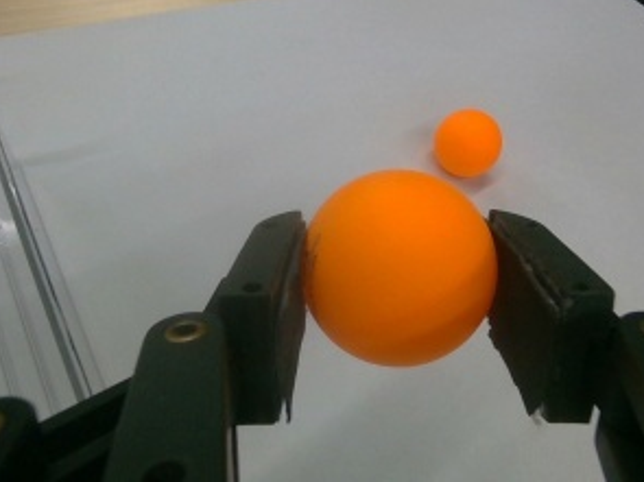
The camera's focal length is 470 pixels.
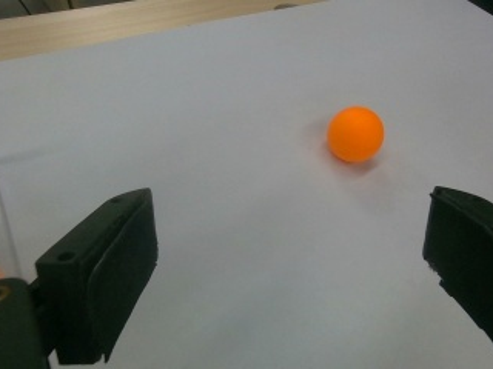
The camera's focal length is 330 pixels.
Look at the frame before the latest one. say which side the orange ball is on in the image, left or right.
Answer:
right
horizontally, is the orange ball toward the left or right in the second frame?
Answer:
right
